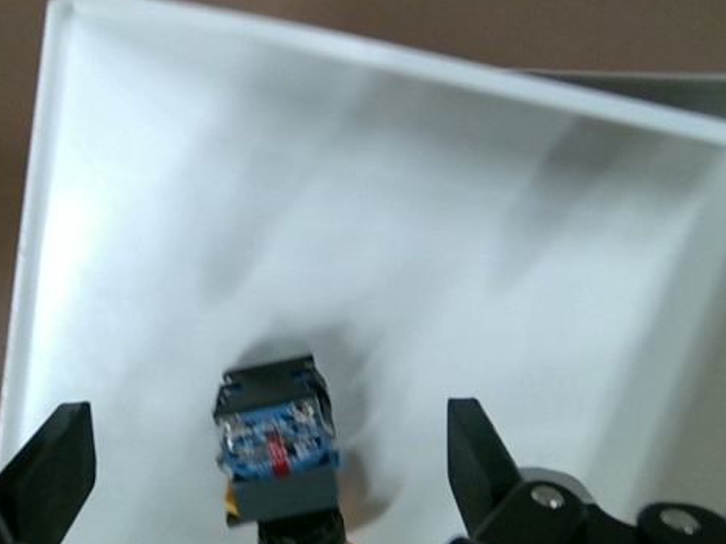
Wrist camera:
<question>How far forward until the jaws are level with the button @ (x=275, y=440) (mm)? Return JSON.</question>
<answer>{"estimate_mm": 37}</answer>
